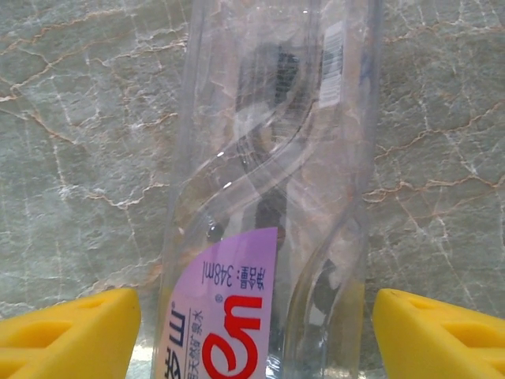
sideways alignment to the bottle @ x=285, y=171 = 0.011m right.
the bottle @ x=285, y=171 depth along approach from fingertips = 0.040m.
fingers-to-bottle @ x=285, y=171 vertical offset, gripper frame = 0.026m up.
